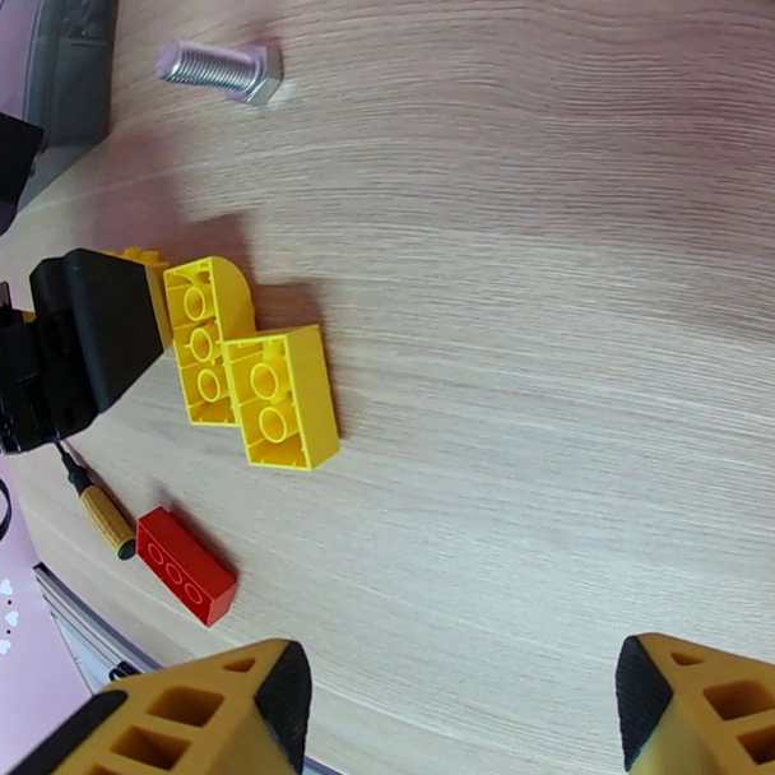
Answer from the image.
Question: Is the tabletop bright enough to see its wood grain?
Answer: Yes, the table is well lit and its grain is easy to see.

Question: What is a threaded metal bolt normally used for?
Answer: Fastening parts together

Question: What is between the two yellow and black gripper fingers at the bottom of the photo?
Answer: Nothing, just bare tabletop

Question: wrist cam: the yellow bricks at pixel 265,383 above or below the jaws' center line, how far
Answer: In the gripper frame, the vertical correction needed to align with the yellow bricks at pixel 265,383 is 6 millimetres up.

